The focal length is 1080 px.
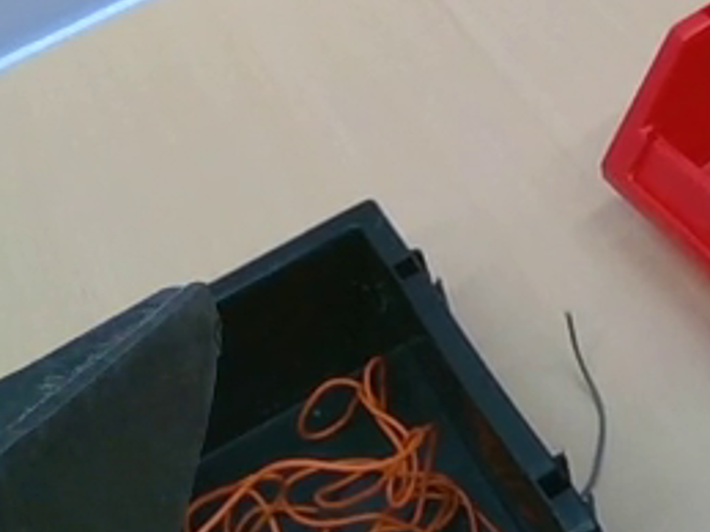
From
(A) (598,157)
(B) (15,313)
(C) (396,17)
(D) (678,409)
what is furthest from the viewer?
(C) (396,17)

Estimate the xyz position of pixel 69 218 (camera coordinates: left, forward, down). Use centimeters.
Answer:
(12.6, 50.5, -2.2)

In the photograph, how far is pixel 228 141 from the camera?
1.662 ft

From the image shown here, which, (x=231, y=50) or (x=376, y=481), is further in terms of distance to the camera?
(x=231, y=50)

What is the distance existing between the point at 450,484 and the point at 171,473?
248 mm

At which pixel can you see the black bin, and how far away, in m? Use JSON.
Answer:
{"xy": [305, 311], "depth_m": 0.379}

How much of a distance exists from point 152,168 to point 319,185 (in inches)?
3.32

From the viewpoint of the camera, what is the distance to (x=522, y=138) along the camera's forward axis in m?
0.46

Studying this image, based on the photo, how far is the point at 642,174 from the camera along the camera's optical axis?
394mm

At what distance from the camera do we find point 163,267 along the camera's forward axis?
0.47 metres

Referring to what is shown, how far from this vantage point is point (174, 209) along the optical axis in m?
0.49

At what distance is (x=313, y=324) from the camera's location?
38.5 centimetres

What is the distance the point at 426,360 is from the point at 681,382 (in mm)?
94

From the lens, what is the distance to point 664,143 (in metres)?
0.39

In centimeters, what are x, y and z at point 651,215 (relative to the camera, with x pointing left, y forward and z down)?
(-11.1, 39.2, -1.9)

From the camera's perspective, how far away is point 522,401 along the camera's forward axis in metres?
0.40

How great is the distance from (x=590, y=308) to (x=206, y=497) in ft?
0.51

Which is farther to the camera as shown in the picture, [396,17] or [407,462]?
[396,17]
